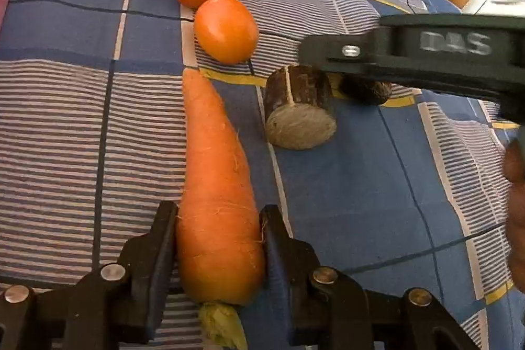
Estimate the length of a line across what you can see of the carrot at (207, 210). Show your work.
Real size ≈ 2.7 cm
Opposite edges: (179, 213), (255, 206)
Apparent size = √((255 − 179)² + (213 − 206)²) = 76 px
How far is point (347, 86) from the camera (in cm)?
19.7
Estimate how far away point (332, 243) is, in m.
0.13
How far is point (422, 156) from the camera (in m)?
0.19
